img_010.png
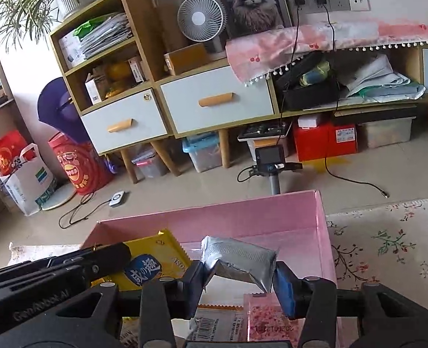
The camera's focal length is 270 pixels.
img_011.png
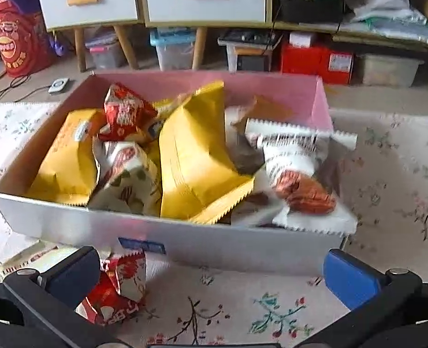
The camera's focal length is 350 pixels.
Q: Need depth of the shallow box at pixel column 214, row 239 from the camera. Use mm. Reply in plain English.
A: That's 201 mm.
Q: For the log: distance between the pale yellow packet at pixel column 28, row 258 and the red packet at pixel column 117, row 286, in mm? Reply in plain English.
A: My estimate is 89 mm.
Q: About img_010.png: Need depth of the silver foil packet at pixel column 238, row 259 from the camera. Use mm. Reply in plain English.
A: Roughly 125 mm from the viewpoint.
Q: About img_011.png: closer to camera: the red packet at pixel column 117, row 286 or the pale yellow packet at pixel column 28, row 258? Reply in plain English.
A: The red packet sits closer.
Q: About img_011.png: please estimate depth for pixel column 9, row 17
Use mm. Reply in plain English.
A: Roughly 1069 mm from the viewpoint.
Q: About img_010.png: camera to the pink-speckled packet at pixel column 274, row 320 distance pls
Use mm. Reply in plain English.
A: About 153 mm from the camera.
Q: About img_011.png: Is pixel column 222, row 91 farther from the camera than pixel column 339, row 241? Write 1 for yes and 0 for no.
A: 1
